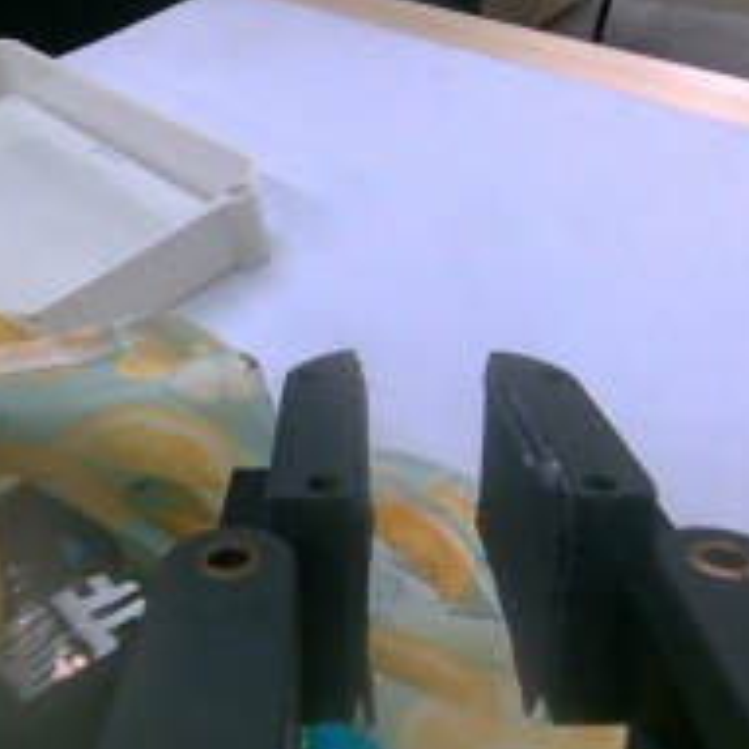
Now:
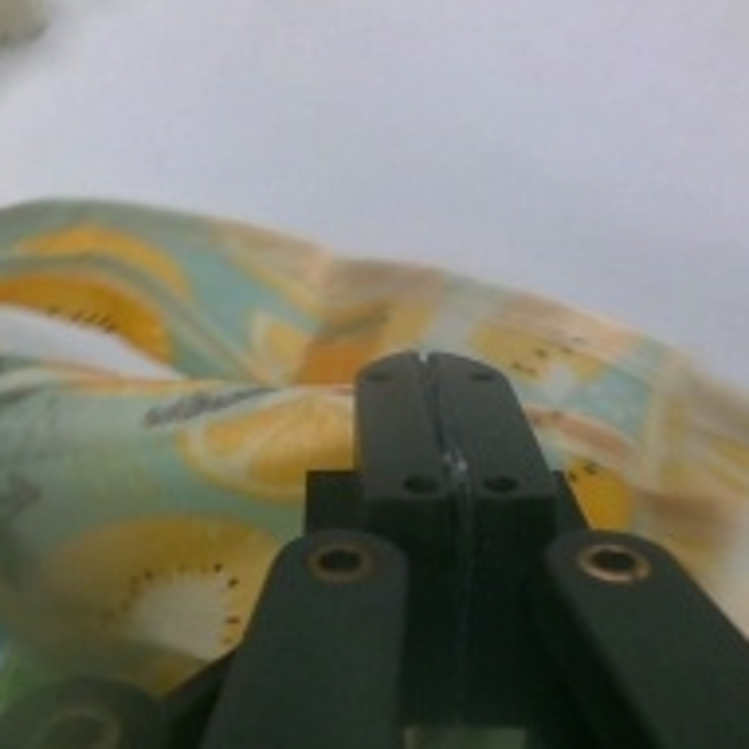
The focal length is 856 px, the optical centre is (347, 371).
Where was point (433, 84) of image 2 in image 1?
[591, 331]
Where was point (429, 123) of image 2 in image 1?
[589, 364]
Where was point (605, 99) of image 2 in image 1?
[735, 356]
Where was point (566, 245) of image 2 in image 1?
[708, 475]
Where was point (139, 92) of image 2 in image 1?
[349, 318]
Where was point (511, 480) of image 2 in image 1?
on the gripper
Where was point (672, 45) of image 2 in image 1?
out of view
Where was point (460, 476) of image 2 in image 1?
on the gripper
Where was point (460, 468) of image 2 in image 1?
on the gripper
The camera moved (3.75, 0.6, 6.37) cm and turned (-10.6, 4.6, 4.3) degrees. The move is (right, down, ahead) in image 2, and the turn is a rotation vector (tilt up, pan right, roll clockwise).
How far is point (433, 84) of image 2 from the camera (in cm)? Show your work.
Match in image 1: (591, 331)
Lens distortion: small
Without the rotation = (591, 331) rotated by (10.6, -4.6, -4.3) degrees = (514, 155)
Parallax in x = 514 - 433 = 81 px
Pixels from centre = 514 - 347 = 167 px
Depth = (focal length * move right - pixels from centre * move ahead) / parallax = (856 * 3.75 - 167 * 6.37) / 81 = (3210 - 1063.79) / 81 = 2146.21 / 81 = 26.5 cm
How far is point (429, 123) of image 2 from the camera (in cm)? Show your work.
Match in image 1: (589, 364)
Lens distortion: small
Without the rotation = (589, 364) rotated by (10.6, -4.6, -4.3) degrees = (513, 190)
Parallax in x = 513 - 429 = 84 px
Pixels from centre = 513 - 347 = 166 px
Depth = (focal length * move right - pixels from centre * move ahead) / parallax = (856 * 3.75 - 166 * 6.37) / 84 = (3210 - 1057.42) / 84 = 2152.58 / 84 = 25.6 cm
